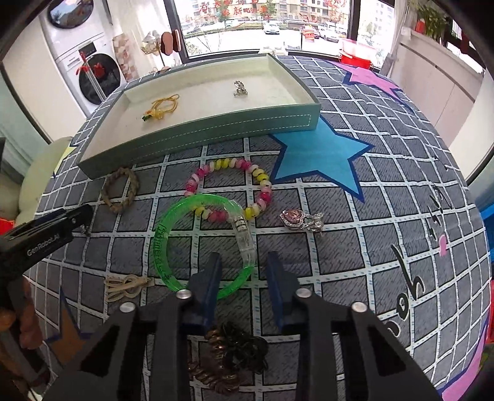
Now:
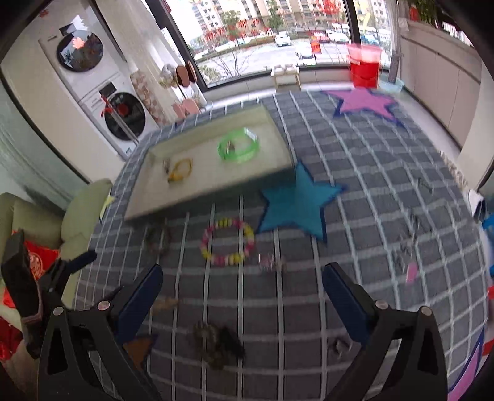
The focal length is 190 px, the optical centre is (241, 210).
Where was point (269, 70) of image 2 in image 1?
[257, 49]
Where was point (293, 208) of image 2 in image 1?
[317, 155]
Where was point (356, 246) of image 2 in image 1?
[394, 209]
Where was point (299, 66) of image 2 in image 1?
[288, 50]
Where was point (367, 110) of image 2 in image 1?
[375, 87]
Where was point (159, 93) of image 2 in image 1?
[138, 59]
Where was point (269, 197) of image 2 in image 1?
[283, 141]
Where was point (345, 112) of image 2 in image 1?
[354, 82]
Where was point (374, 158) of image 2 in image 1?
[393, 128]
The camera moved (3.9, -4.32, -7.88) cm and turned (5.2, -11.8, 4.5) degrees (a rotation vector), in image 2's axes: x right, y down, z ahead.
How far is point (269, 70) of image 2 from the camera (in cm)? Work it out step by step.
Same point in image 1: (257, 49)
Lens distortion: too large to triangulate
Depth: about 156.6 cm
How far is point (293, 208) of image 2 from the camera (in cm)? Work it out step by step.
Same point in image 1: (317, 155)
Lens distortion: too large to triangulate
Depth: about 23.6 cm
